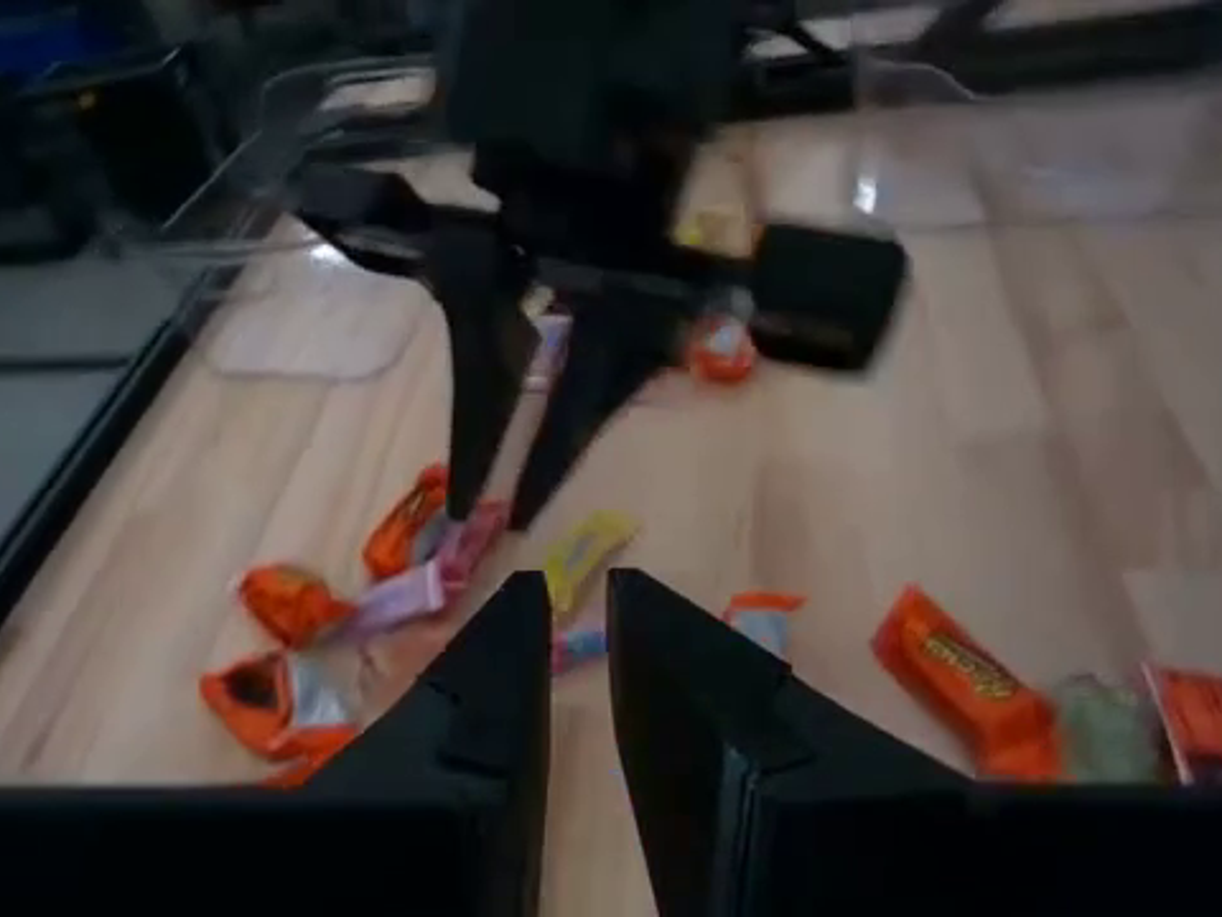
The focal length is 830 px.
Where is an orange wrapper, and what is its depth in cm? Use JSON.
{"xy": [948, 671], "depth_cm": 30.1}
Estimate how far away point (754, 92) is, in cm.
64.8
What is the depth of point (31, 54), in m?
2.691
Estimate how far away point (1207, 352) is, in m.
0.397
